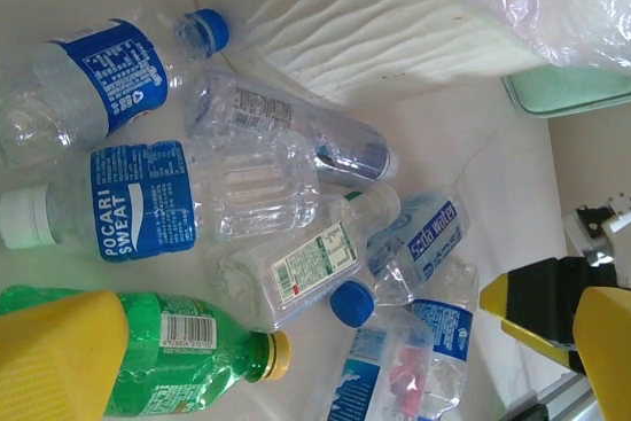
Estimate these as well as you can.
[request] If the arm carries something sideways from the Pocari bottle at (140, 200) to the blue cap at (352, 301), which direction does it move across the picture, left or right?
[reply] right
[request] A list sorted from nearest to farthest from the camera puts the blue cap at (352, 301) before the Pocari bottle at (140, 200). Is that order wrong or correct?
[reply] wrong
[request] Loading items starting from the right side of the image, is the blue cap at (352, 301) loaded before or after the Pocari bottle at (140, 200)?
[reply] before
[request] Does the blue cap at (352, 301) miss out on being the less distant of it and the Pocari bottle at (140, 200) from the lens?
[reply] yes
